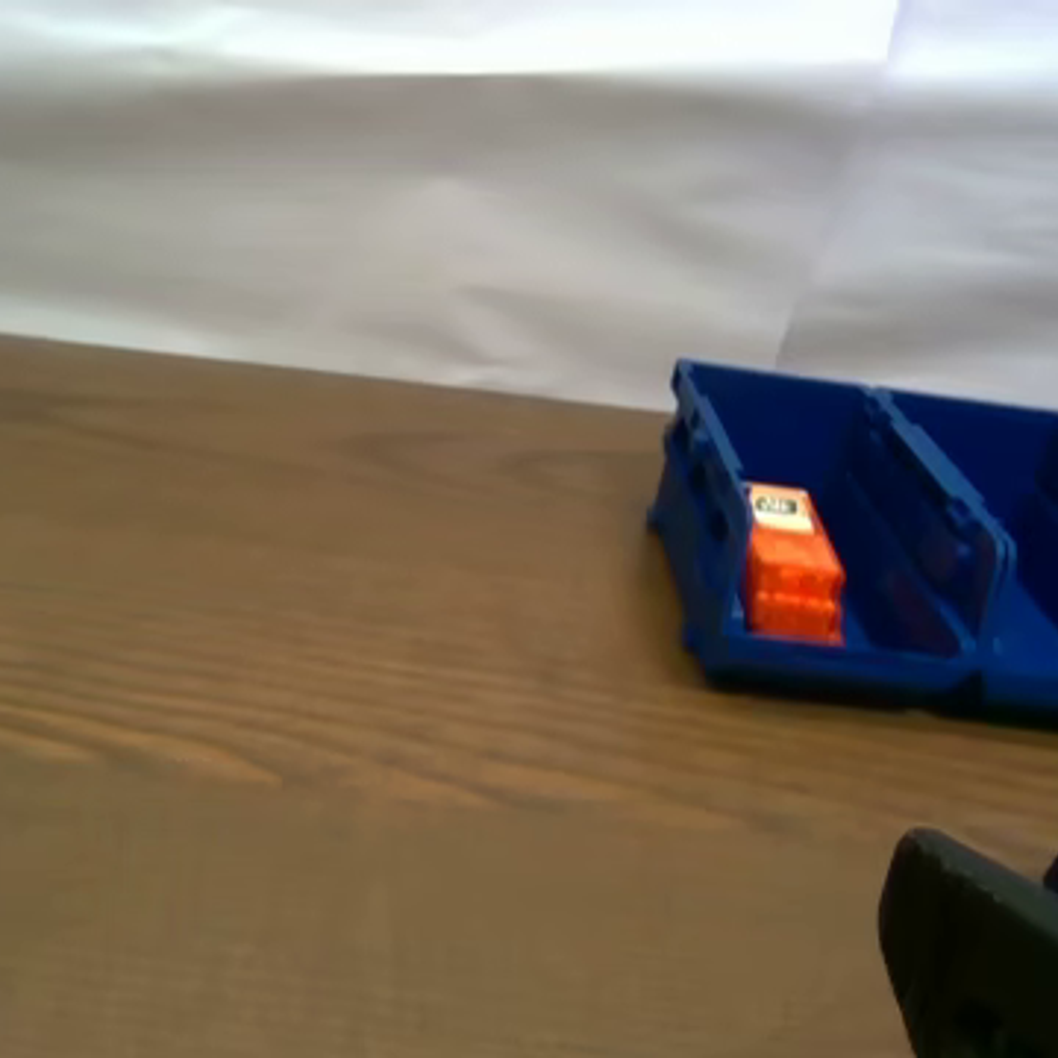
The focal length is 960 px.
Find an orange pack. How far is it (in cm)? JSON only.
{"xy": [792, 568], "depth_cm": 39.4}
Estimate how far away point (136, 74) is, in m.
0.535
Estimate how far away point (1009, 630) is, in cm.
44.6
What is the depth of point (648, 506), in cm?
51.7
